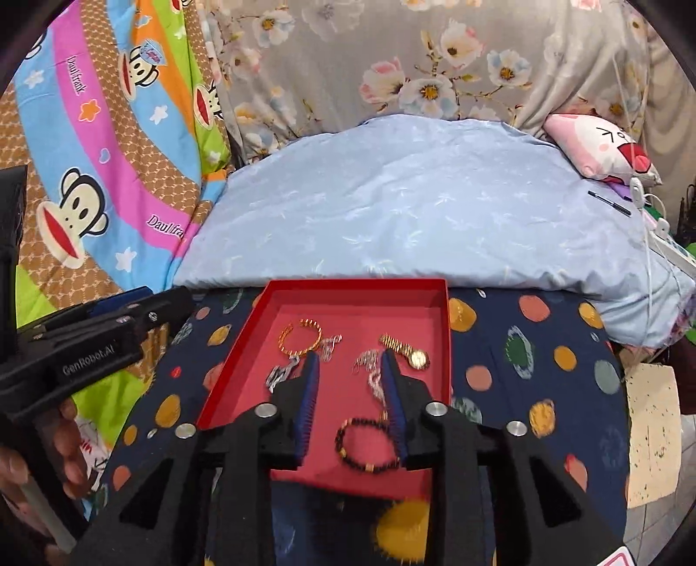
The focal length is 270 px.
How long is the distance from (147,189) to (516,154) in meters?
1.06

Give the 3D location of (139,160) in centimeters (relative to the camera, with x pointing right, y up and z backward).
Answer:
(-57.2, 36.4, -50.0)

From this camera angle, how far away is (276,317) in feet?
1.26

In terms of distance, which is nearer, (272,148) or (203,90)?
(203,90)

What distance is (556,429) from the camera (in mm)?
190

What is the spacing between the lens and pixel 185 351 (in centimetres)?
37.5

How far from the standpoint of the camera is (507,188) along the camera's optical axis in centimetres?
48.4

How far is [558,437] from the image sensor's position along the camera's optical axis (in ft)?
0.60

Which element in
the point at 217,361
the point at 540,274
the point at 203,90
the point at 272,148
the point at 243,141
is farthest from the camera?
the point at 272,148

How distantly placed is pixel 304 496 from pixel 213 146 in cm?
103.1

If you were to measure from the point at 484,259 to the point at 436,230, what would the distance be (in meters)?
0.10

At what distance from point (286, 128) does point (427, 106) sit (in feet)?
1.92

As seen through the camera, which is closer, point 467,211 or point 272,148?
point 467,211

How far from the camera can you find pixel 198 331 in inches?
15.88

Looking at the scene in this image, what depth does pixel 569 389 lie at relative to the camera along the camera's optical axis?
0.701 feet

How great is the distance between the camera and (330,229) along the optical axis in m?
0.46

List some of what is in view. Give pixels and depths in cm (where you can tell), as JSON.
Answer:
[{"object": "dark beaded bracelet", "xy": [368, 444]}, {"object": "planet-print sheet", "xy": [522, 362], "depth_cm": 25.7}]

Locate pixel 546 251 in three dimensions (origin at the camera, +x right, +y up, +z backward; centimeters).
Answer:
(30.1, 6.4, -32.9)
